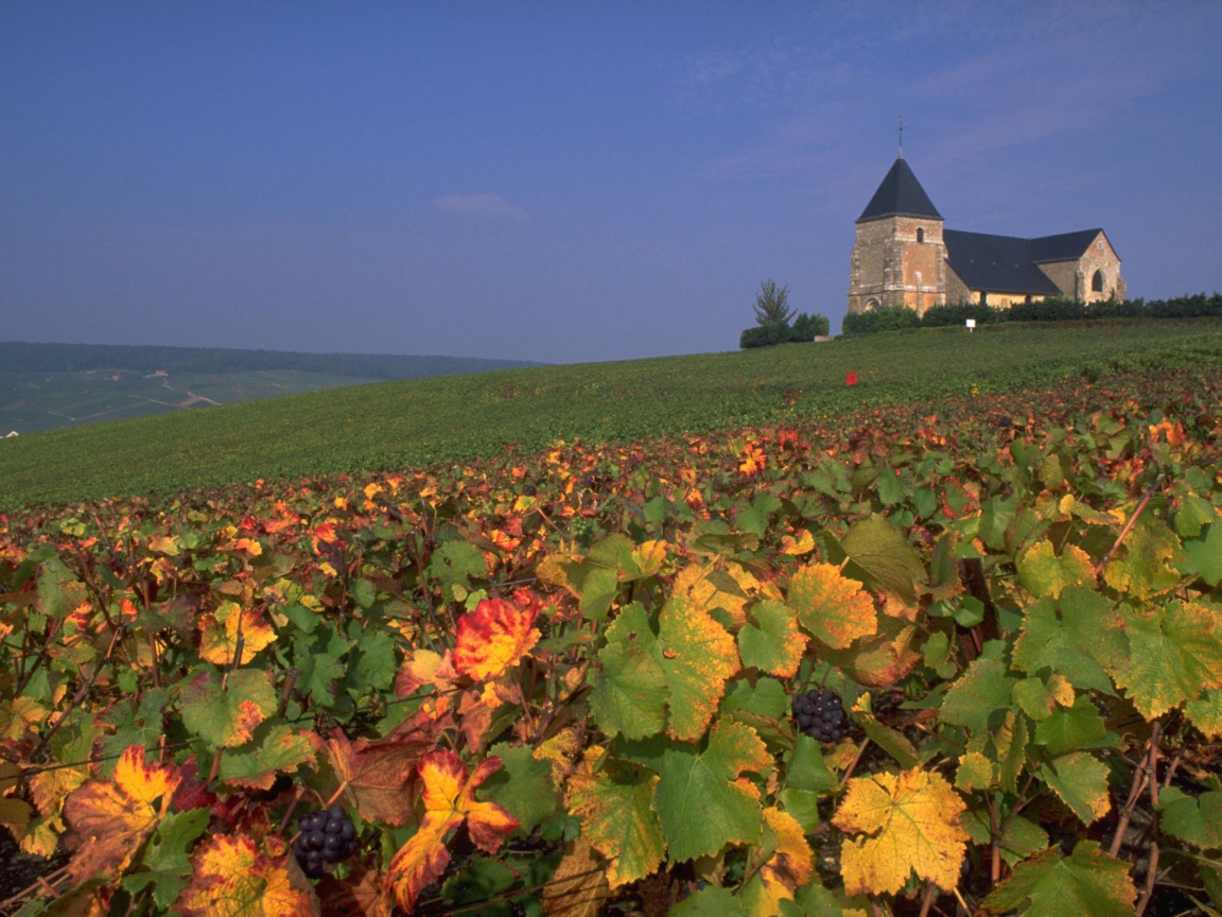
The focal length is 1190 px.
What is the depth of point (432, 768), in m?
1.029
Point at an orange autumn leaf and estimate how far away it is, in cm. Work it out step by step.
Pixel: (117, 814)
Edges: (71, 876), (154, 764)
Span in pixels = sqrt((154 - 71)^2 + (876 - 764)^2) = 139 px
Physical span ≈ 12.0 cm
Depth = focal length * physical span / span in pixels = 1190 * 12.0 / 139 = 102.7 cm
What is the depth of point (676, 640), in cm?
103.1
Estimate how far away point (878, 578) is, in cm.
104.7
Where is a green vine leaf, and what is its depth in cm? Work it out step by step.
Pixel: (710, 793)
Edges: (680, 861), (740, 723)
Span in pixels = sqrt((740 - 680)^2 + (861 - 723)^2) = 150 px
Physical span ≈ 13.0 cm
Depth = focal length * physical span / span in pixels = 1190 * 13.0 / 150 = 103.1 cm
